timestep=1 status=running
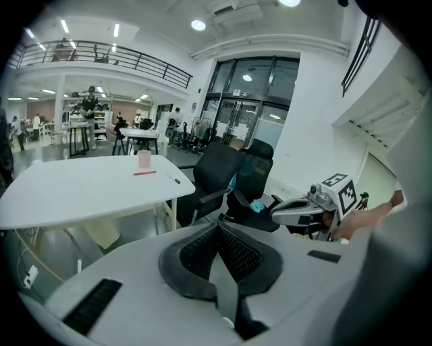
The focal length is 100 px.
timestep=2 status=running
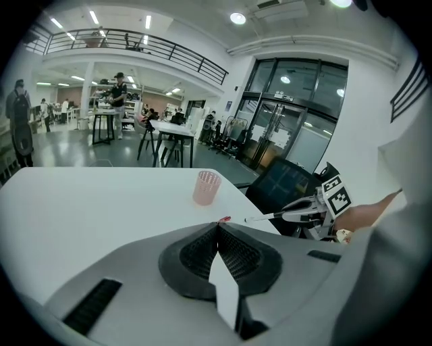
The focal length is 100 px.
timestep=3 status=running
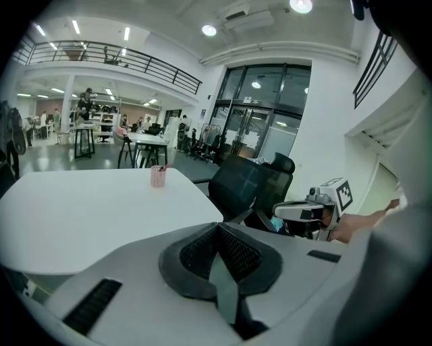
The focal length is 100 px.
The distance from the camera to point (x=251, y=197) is 802 millimetres.
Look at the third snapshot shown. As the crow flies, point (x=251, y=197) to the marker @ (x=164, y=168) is 679 millimetres.
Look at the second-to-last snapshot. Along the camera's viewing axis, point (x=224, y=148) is 4149 millimetres out.
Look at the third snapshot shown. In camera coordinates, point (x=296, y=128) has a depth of 2410 millimetres.
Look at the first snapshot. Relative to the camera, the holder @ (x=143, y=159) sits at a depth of 589 millimetres.
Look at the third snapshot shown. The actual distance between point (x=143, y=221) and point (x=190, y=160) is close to 3595 millimetres.
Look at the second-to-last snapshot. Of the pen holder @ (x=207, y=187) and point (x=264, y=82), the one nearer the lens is the pen holder @ (x=207, y=187).
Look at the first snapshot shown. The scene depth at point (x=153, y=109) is 4600 millimetres.
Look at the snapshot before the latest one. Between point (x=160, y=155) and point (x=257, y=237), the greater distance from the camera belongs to point (x=160, y=155).
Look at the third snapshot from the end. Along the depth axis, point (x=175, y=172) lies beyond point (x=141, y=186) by 240 millimetres.
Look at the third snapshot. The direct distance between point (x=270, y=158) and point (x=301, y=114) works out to 1616 millimetres.
